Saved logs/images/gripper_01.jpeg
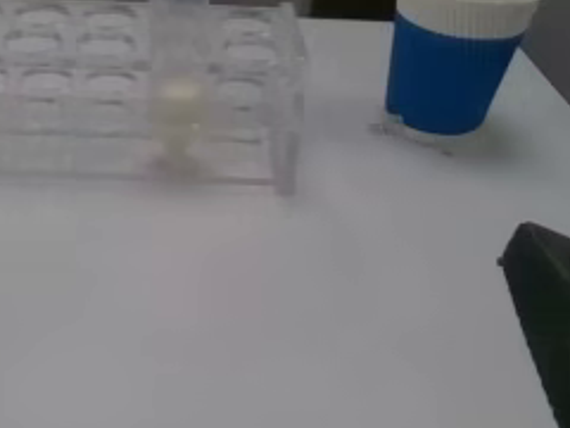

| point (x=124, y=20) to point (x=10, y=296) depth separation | 3.7 inches. |
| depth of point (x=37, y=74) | 15.1 inches. |
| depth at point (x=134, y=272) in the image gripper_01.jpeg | 13.8 inches. |
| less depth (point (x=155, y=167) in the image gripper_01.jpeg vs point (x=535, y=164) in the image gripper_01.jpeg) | Point (x=155, y=167) in the image gripper_01.jpeg. |
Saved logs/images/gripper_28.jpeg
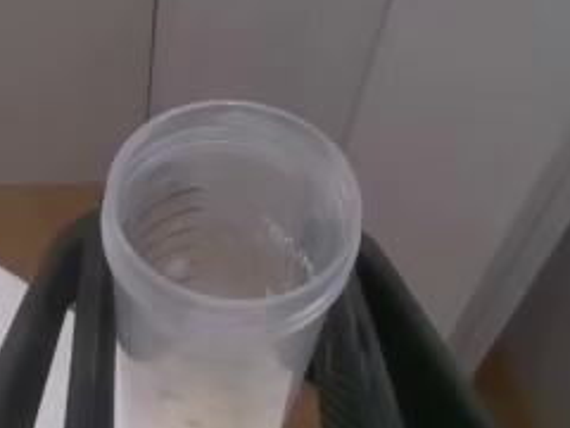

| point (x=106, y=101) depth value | 58.1 inches. |
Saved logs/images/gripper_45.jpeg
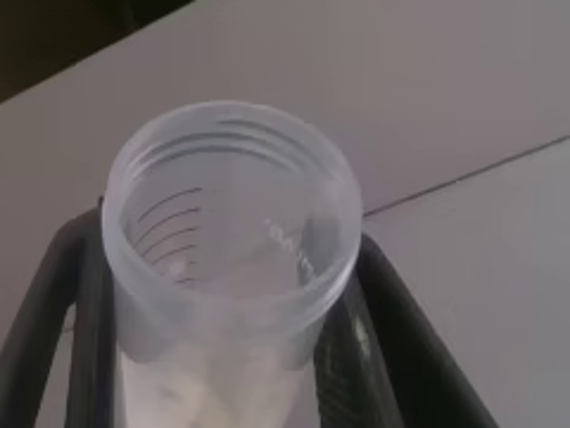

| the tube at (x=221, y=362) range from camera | 4.3 inches. |
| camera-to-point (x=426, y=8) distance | 44.7 inches. |
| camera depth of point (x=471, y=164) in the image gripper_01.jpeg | 18.6 inches. |
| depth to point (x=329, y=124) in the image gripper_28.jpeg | 51.1 inches. |
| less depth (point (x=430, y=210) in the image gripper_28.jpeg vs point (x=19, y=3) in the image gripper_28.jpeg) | Point (x=430, y=210) in the image gripper_28.jpeg. |
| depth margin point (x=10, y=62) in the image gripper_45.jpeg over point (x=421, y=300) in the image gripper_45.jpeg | 51.6 inches. |
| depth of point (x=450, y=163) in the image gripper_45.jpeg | 47.2 inches. |
